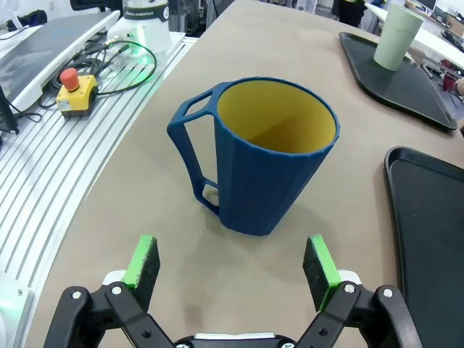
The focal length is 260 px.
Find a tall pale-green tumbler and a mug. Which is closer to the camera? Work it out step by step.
Tall pale-green tumbler: at (402, 25), depth ≈ 41.5 cm
Mug: at (276, 130), depth ≈ 20.1 cm
Comparison: 20.1 < 41.5
Closer to the camera: mug
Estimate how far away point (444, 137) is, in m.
0.383
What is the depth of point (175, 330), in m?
0.176
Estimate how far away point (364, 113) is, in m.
0.377
